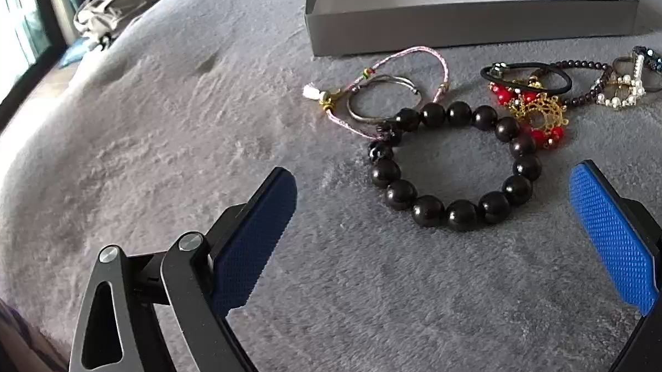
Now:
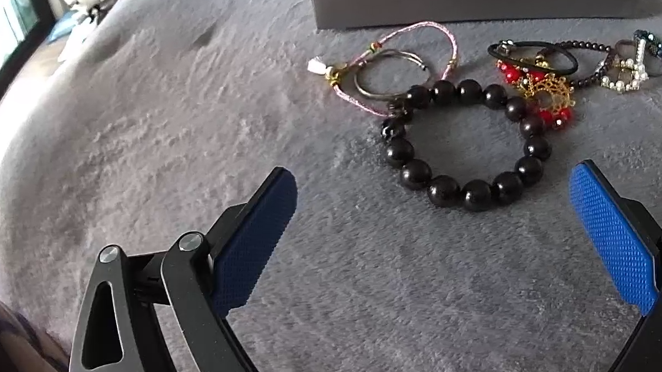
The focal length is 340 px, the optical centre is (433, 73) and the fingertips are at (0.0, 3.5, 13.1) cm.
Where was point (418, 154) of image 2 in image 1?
[405, 175]
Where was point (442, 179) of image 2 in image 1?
[427, 199]
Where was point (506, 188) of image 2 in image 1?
[492, 207]
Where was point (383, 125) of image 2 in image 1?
[371, 147]
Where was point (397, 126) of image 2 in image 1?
[384, 148]
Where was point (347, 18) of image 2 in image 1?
[343, 44]
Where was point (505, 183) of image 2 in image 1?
[492, 203]
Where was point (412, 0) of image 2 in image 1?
[409, 25]
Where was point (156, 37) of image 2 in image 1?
[161, 62]
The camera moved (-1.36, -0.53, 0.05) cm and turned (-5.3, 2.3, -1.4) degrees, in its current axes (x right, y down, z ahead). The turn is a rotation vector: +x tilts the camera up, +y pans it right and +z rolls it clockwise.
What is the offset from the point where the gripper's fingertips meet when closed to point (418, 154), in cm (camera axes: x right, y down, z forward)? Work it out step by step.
Same point in image 1: (405, 175)
Lens distortion: small
Without the rotation = (405, 175) rotated by (5.3, -2.3, 1.4) degrees = (390, 141)
Shift in x = 390 - 418 = -28 px
Pixels from centre = 390 - 433 = -43 px
Depth = (focal length * move right - pixels from centre * move ahead) / shift = (340 * (-1.36) - (-43) * 0.05) / (-28) = (-462.4 - (-2.15)) / (-28) = -460.25 / (-28) = 16.4 cm
Right of the camera = (x - centre x) * depth / focal length = (418 - 433) * 16.4 / 340 = -0.7 cm
Down from the camera = (y - centre y) * depth / focal length = (154 - 73) * 16.4 / 340 = 3.9 cm
From the fingertips = (right, down, depth) - fingertips = (-0.7, 3.9, 16.4) - (0.0, 3.5, 13.1) = (-0.7, 0.4, 3.3) cm
Between the fingers? no
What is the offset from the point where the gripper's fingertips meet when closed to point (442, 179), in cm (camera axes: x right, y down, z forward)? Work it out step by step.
Same point in image 1: (427, 199)
Lens distortion: small
Without the rotation = (427, 199) rotated by (5.3, -2.3, 1.4) degrees = (411, 164)
Shift in x = 411 - 442 = -31 px
Pixels from centre = 411 - 433 = -22 px
Depth = (focal length * move right - pixels from centre * move ahead) / shift = (340 * (-1.36) - (-22) * 0.05) / (-31) = (-462.4 - (-1.1)) / (-31) = -461.3 / (-31) = 14.9 cm
Right of the camera ≈ 0.4 cm
Down from the camera ≈ 4.8 cm
From the fingertips = (right, down, depth) - fingertips = (0.4, 4.8, 14.9) - (0.0, 3.5, 13.1) = (0.4, 1.3, 1.8) cm
Between the fingers? maybe
